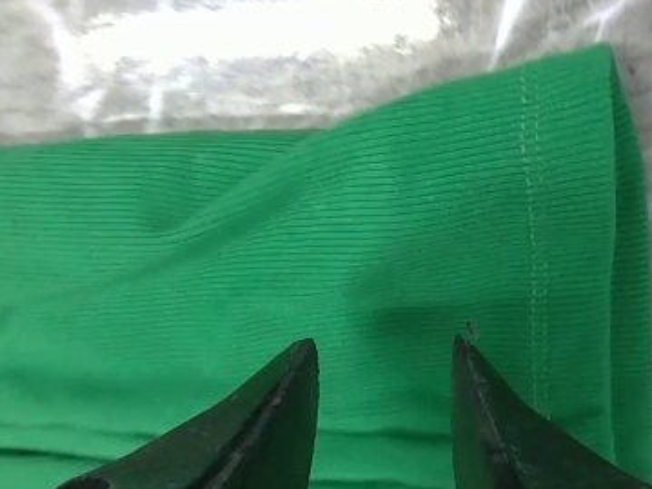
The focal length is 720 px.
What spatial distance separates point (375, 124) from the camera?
0.145m

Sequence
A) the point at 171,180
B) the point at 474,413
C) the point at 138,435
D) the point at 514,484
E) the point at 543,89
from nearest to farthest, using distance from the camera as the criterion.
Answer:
1. the point at 514,484
2. the point at 474,413
3. the point at 543,89
4. the point at 171,180
5. the point at 138,435

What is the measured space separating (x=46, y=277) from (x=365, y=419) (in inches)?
3.60

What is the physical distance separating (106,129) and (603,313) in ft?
0.422

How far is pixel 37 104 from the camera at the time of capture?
0.192m

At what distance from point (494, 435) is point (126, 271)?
0.121 m

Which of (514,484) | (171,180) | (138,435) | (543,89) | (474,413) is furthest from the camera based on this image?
(138,435)

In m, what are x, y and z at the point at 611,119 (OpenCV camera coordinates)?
(0.055, -0.024, 0.134)

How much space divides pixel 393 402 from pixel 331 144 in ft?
0.214

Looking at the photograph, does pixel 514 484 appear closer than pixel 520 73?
Yes

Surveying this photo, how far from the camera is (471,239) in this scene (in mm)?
149

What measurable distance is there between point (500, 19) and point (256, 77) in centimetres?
5.7

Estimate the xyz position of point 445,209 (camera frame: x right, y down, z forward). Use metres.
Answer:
(0.025, -0.007, 0.146)

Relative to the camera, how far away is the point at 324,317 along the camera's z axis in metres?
0.170

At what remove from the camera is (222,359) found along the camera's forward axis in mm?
186

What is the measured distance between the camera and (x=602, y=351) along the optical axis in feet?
0.493

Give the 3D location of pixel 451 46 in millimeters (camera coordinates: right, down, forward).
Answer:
(27, -43, 154)

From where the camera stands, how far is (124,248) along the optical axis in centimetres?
18.3

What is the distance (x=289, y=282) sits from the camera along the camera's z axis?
0.168m

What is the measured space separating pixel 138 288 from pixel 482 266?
89mm

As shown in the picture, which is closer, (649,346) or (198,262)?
(649,346)

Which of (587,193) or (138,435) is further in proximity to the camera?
(138,435)

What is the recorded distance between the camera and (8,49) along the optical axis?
0.191m
